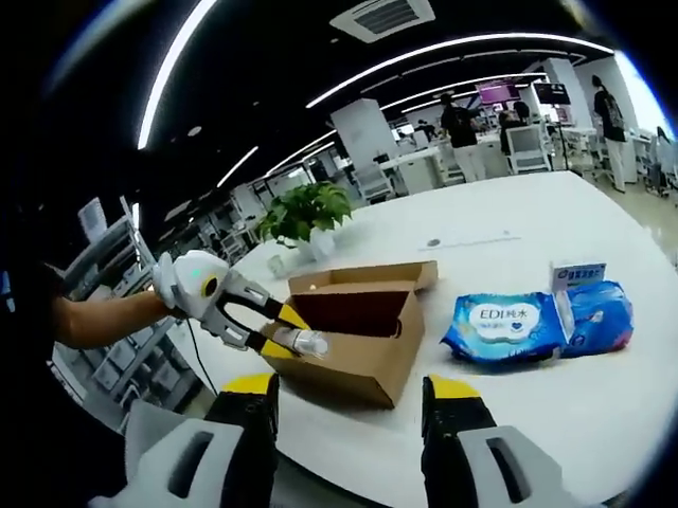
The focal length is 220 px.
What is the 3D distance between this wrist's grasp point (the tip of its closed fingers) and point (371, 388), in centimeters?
15.1

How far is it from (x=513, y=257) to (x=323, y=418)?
0.485m

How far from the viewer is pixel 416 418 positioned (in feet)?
0.786

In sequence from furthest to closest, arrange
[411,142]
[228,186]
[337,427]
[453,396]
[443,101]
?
1. [228,186]
2. [411,142]
3. [443,101]
4. [337,427]
5. [453,396]

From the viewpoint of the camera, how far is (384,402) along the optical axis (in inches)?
10.45

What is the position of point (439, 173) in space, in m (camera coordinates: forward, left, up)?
(3.023, -1.378, 1.528)

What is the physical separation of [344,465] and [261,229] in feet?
2.532

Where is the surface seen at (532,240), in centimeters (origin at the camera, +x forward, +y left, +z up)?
(40.0, -43.5, 7.5)

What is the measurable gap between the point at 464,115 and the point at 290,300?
2.806 meters

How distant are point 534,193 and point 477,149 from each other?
2129 mm

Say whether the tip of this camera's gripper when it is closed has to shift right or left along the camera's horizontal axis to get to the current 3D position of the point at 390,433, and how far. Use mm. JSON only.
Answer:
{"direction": "right", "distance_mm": 42}

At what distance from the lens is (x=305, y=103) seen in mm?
3522

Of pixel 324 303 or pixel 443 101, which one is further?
pixel 443 101

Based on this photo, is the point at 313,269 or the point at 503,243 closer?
the point at 503,243

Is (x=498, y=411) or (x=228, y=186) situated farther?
(x=228, y=186)

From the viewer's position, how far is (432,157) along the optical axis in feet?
9.706

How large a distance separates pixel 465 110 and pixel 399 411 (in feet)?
9.693

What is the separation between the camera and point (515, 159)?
173.9 centimetres

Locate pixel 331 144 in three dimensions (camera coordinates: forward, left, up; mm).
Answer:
(5355, 501, 3457)

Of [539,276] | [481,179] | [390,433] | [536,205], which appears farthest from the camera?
[481,179]

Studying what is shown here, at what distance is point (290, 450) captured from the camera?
258 mm

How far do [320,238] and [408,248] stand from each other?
355mm

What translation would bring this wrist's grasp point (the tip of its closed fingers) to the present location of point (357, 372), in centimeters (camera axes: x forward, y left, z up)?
(12.0, 0.2, -6.3)

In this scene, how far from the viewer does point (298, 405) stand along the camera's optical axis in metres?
0.334

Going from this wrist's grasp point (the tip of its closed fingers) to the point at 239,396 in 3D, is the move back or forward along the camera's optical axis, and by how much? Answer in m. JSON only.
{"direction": "back", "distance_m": 0.051}

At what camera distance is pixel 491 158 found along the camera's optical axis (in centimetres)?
217.3

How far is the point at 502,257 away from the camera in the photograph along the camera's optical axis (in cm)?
41.5
